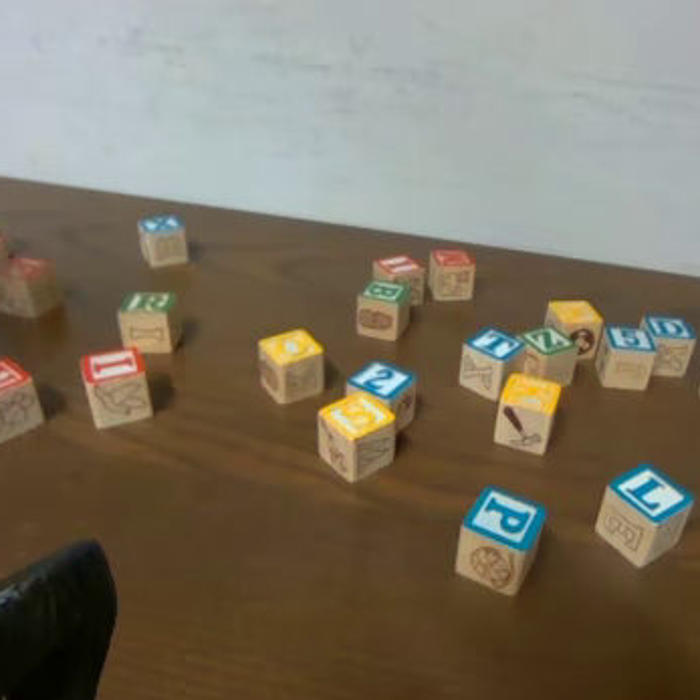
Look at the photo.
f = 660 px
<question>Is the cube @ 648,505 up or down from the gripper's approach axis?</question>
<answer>down</answer>
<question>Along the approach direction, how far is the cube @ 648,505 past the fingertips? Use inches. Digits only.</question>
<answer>6.9</answer>
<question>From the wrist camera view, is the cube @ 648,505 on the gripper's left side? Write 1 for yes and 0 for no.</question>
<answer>0</answer>
